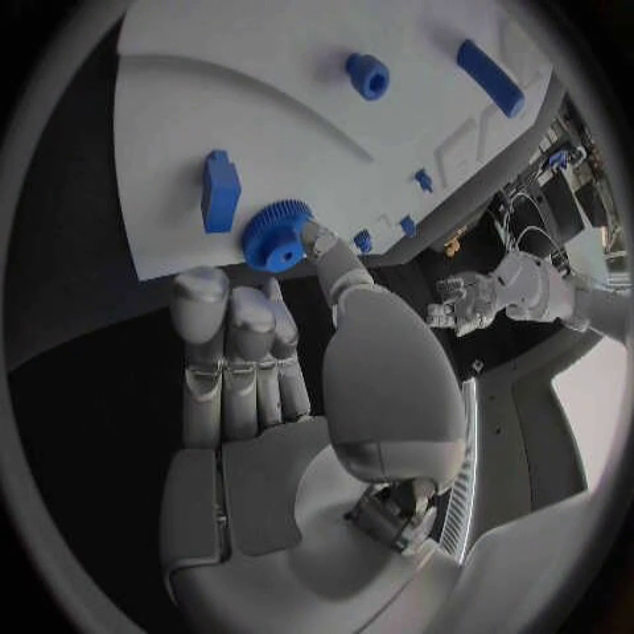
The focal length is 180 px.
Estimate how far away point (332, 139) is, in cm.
8.5
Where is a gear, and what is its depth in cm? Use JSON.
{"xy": [278, 237], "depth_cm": 11.7}
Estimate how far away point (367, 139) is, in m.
0.083
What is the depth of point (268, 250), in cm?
12.0
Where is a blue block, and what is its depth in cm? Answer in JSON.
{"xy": [221, 189], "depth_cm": 5.6}
